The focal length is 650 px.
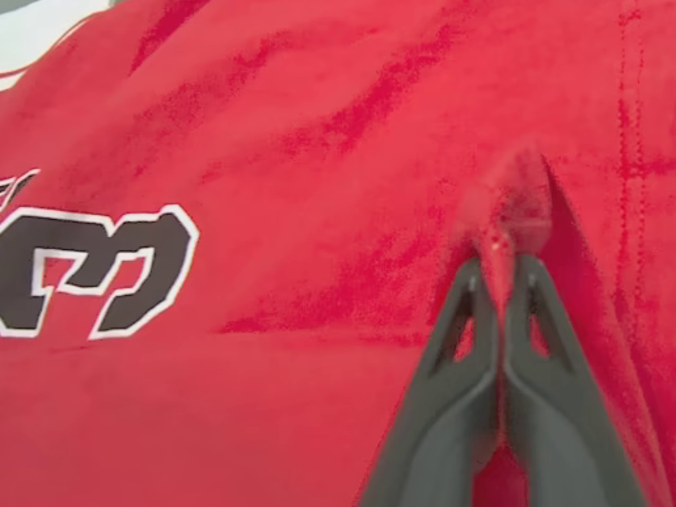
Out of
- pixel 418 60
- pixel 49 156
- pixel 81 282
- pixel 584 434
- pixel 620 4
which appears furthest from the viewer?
pixel 49 156

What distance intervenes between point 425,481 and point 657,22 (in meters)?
0.15

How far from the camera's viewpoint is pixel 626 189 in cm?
13.9

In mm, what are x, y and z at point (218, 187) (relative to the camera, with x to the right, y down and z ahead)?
(-35, -20, 211)

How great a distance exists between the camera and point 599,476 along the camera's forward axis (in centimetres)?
6.1

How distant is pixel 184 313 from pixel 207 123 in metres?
0.07

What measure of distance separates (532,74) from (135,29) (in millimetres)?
177

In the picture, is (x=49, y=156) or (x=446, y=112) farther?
(x=49, y=156)

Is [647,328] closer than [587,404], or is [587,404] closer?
[587,404]

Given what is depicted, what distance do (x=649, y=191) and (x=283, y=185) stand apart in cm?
10.5

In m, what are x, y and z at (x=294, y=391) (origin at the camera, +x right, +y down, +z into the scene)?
(-0.009, 0.030, 0.149)

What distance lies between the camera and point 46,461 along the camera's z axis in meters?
0.18

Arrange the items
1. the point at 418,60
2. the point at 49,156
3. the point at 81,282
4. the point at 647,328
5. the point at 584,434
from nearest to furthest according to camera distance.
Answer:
the point at 584,434, the point at 647,328, the point at 418,60, the point at 81,282, the point at 49,156

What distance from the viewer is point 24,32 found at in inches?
14.56

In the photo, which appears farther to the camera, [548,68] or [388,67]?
[388,67]

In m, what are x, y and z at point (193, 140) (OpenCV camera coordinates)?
(-0.046, -0.038, 0.229)

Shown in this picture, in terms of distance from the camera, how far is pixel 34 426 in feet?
0.63

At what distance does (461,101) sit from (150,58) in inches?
5.48

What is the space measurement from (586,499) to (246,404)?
10.2 cm

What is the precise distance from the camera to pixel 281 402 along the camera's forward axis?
5.86 inches

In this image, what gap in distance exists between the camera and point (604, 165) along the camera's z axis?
0.14m

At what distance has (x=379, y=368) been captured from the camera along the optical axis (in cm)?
14.1

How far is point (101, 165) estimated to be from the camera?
0.24 metres
